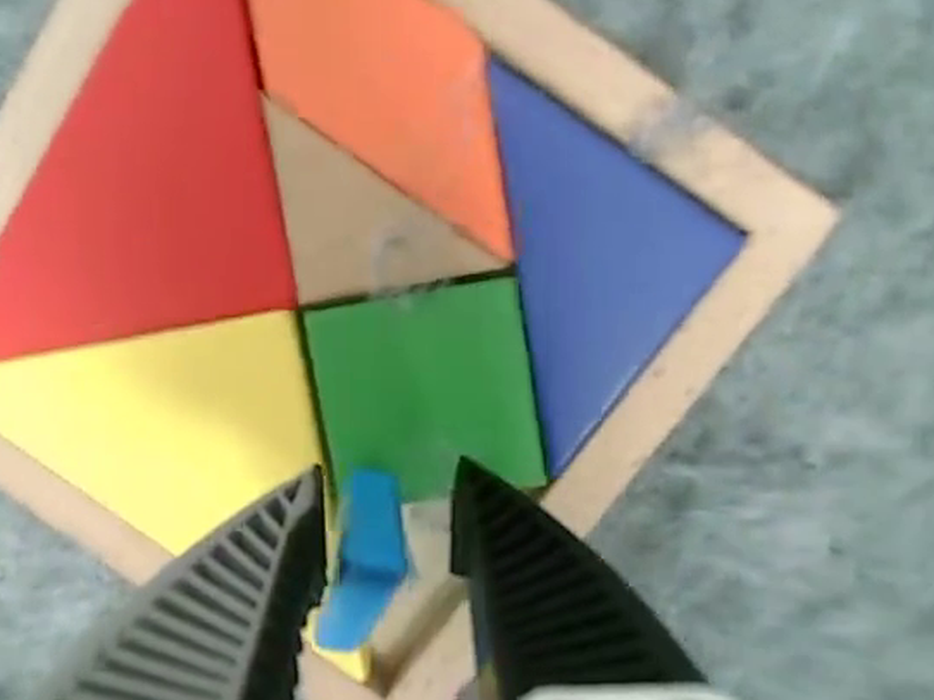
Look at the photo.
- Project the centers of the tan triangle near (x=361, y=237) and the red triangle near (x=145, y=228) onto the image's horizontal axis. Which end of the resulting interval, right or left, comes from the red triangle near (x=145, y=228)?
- left
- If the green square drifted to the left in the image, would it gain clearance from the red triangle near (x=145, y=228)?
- no
